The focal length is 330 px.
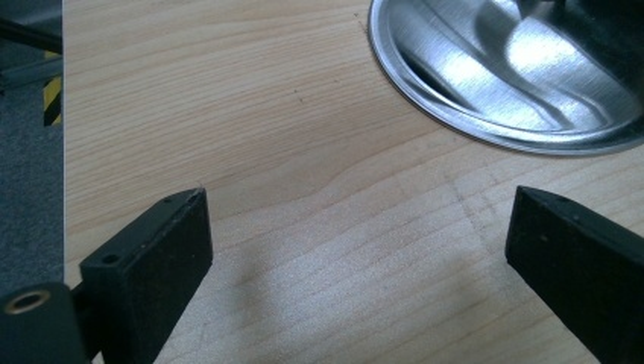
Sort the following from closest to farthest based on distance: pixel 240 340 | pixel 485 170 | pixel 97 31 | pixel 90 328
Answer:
pixel 90 328
pixel 240 340
pixel 485 170
pixel 97 31

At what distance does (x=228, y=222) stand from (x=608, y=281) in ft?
0.36

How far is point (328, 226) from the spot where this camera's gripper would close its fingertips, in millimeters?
15

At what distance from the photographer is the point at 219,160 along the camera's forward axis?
13.9 centimetres

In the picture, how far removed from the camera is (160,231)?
7.0cm

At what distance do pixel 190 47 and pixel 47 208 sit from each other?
3.010ft

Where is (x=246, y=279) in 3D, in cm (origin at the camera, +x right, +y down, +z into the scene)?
(-2.7, 3.5, 11.6)

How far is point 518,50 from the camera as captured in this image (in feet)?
0.48

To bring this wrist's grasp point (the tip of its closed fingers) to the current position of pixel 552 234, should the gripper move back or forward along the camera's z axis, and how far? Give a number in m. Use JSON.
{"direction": "back", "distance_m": 0.037}

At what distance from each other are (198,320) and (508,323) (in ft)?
0.33

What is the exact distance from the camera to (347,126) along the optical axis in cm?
14.1

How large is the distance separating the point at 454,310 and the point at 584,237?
0.05 meters

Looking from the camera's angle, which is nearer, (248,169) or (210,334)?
(210,334)

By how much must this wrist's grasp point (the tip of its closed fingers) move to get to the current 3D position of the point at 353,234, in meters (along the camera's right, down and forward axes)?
(0.002, 0.012, 0.007)

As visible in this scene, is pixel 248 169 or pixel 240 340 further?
pixel 248 169

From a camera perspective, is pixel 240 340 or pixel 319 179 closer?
pixel 240 340

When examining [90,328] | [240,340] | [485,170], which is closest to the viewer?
[90,328]

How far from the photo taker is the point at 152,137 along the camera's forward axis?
0.480 feet

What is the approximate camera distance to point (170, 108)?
0.15 metres

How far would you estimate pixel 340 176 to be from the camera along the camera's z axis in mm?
131

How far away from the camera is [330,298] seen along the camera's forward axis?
0.366 feet

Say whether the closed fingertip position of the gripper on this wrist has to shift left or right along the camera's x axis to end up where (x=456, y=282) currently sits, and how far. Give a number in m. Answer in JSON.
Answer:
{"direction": "right", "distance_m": 0.035}

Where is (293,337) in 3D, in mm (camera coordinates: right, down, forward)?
(-9, 51, 107)

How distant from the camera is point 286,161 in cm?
13.6

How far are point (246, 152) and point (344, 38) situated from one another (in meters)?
0.08

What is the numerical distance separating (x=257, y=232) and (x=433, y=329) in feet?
0.23

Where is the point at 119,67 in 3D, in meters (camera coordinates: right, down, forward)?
(-0.103, -0.058, 0.166)
